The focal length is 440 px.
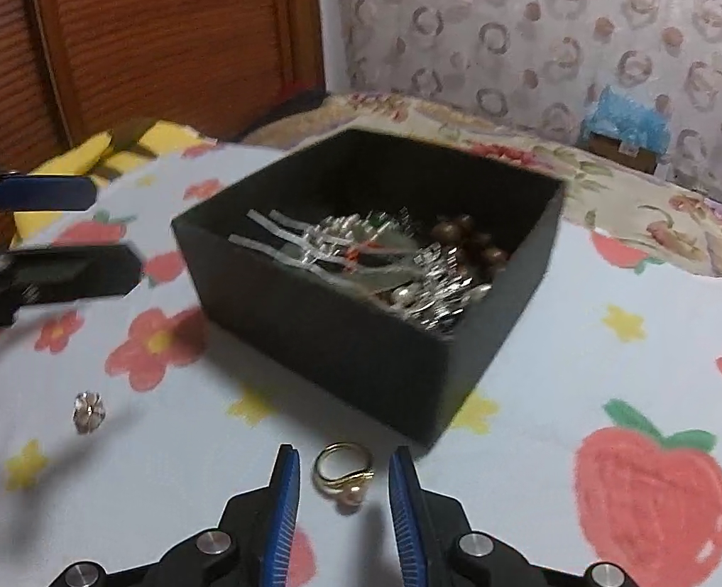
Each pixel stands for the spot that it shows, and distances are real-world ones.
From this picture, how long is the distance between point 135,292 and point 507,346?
0.20 m

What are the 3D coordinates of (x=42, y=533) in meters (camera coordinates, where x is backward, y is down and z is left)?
(-0.117, 0.089, 0.125)

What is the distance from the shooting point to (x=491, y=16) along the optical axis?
5.285 ft

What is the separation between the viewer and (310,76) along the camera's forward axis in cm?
199.3

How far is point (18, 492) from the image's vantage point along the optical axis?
129 mm

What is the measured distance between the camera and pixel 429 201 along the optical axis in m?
0.23

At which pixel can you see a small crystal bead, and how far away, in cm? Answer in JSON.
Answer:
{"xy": [89, 412], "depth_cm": 15.7}

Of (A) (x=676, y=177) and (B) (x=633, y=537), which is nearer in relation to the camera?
(B) (x=633, y=537)

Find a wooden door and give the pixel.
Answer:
(134,3)

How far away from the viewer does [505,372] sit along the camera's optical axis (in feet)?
0.57

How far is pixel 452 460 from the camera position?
0.472ft

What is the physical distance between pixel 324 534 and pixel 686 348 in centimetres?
19.5

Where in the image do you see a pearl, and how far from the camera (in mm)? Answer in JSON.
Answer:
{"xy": [343, 478], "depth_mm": 135}

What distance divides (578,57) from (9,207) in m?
2.03

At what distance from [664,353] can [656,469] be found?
69 millimetres

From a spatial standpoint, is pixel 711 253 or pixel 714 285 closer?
pixel 714 285

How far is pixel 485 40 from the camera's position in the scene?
1695 millimetres

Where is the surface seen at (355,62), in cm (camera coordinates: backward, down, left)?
(-209.0, -123.5, 1.9)

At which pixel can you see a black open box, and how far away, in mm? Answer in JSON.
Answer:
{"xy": [383, 329], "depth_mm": 124}

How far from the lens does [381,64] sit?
202.9 cm
